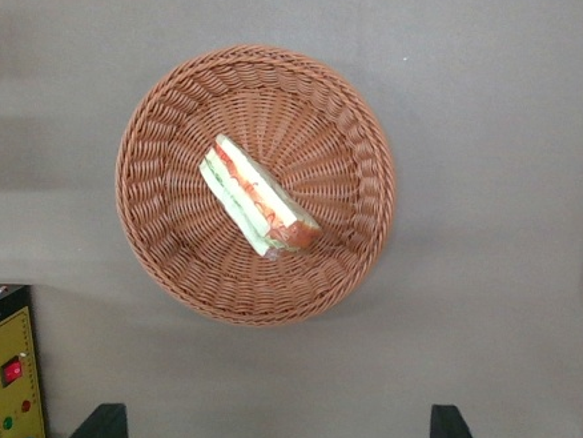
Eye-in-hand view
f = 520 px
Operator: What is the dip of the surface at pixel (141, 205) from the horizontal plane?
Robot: 59 deg
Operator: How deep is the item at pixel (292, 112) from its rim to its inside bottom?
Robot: 1.6 inches
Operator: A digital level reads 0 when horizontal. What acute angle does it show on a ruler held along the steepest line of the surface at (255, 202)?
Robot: 42 deg
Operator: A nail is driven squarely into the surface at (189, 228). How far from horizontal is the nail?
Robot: 90 deg
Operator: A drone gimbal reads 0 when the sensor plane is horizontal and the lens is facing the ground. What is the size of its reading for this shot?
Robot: 11 deg
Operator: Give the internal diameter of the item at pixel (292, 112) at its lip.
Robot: 10.8 inches
